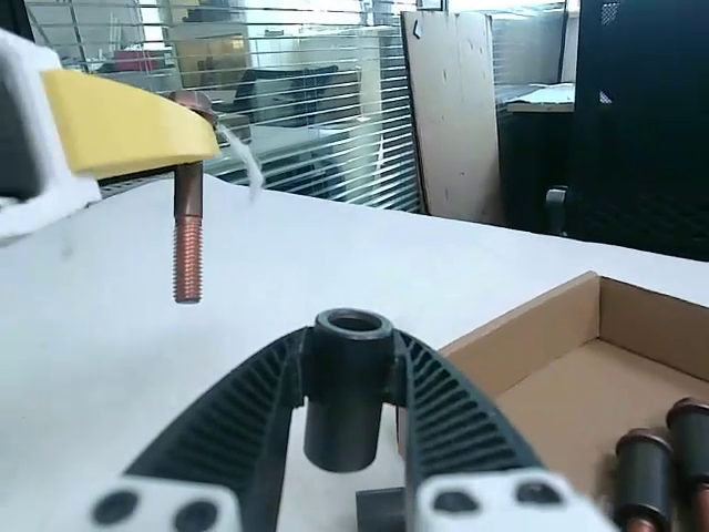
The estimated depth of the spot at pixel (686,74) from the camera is 63.4cm.
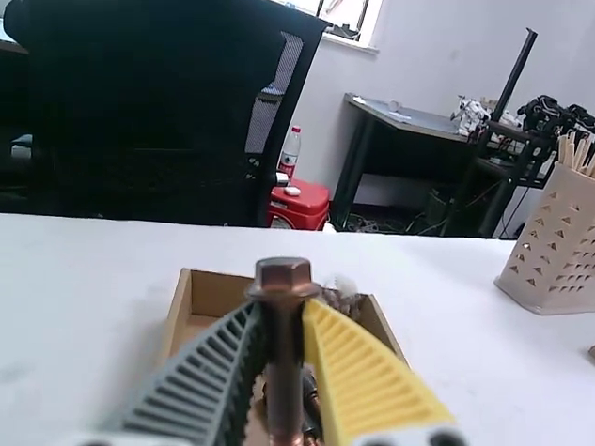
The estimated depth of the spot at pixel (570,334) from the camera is 47.9cm.
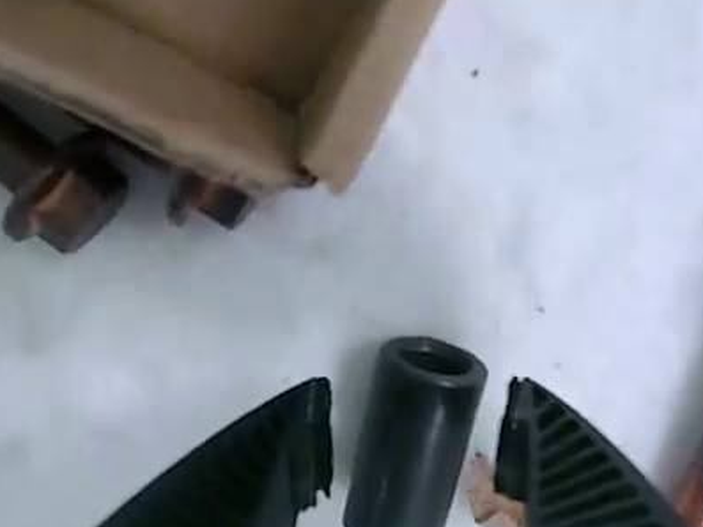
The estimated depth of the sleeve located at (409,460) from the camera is 13.6cm.
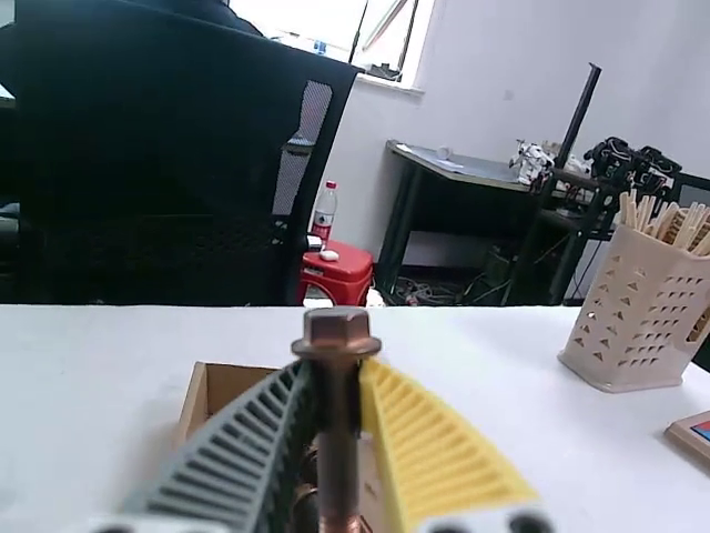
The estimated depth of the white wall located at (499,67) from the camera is 251.3cm.
